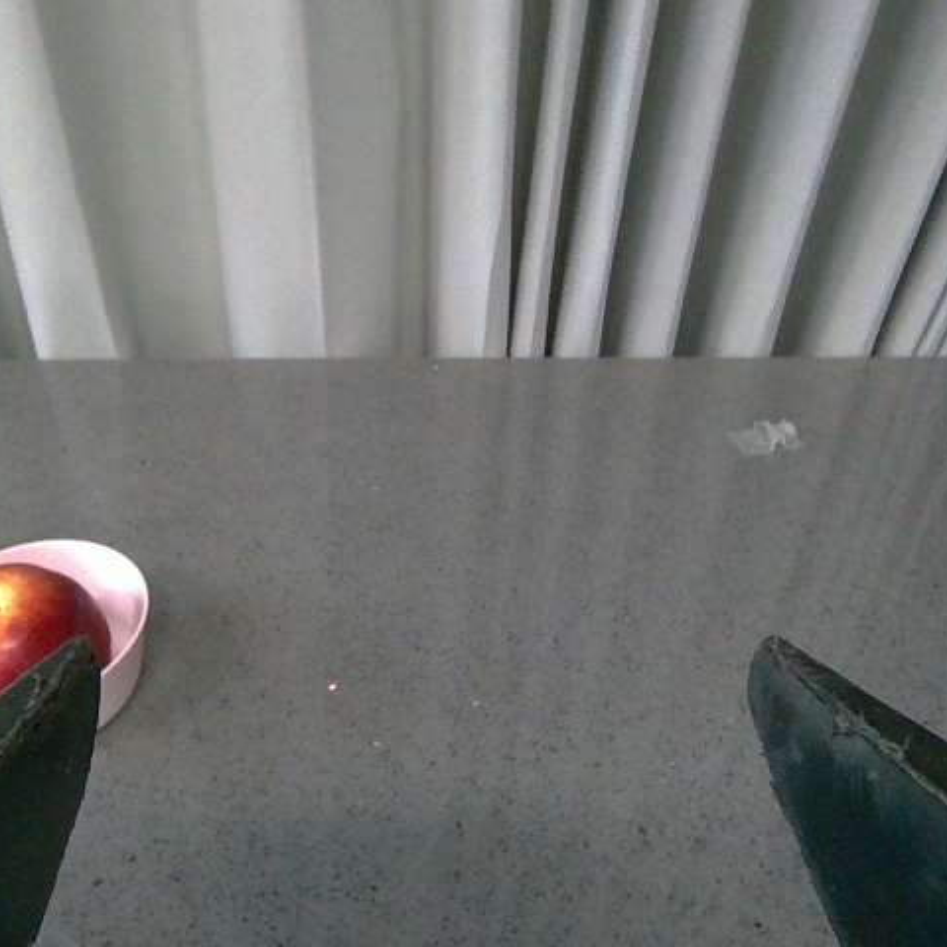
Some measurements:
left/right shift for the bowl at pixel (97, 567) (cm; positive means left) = 14.9
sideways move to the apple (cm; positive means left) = 16.0
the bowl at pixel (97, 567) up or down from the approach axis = down
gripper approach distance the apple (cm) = 19.0
